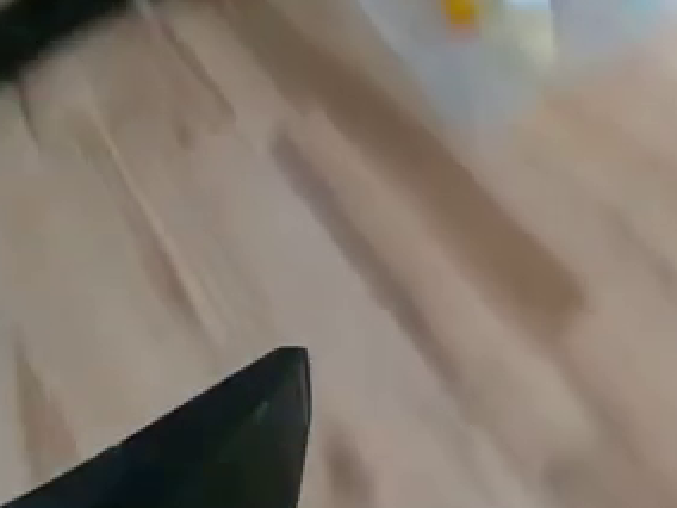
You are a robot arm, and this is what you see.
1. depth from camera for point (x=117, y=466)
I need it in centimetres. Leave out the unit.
7.4
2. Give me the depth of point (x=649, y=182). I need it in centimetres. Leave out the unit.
39.3
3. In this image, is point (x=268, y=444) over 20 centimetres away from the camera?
nope
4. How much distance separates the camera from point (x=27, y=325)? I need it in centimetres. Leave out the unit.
50.6
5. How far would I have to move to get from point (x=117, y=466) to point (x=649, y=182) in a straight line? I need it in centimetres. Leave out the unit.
37.4
